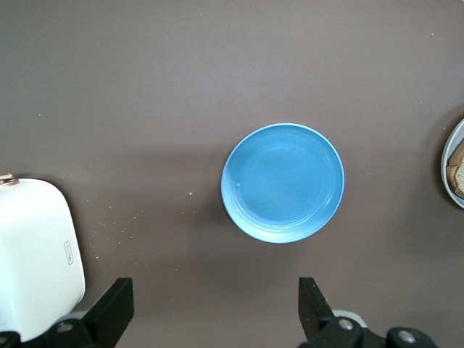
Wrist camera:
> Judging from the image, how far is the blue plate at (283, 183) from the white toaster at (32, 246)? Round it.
0.37 metres.
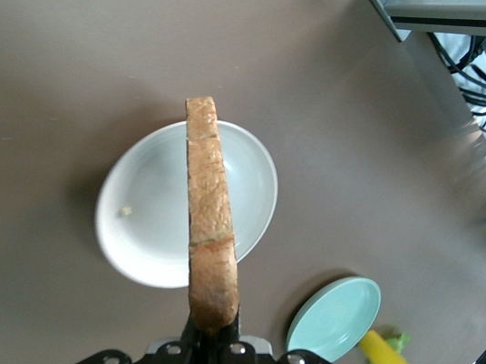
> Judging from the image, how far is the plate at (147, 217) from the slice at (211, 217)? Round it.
0.25 metres.
